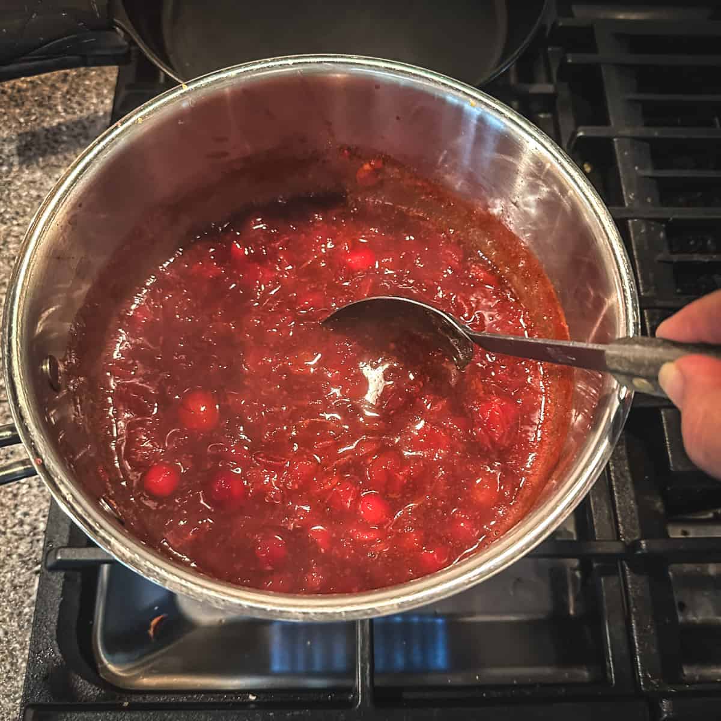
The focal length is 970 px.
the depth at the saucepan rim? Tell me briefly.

The depth is 27.6 cm.

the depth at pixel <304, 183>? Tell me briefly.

The depth is 38.7 cm.

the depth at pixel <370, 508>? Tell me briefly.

The depth is 32.8 cm.

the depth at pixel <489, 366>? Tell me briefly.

The depth is 35.5 cm.

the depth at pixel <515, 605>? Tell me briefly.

The depth is 33.7 cm.

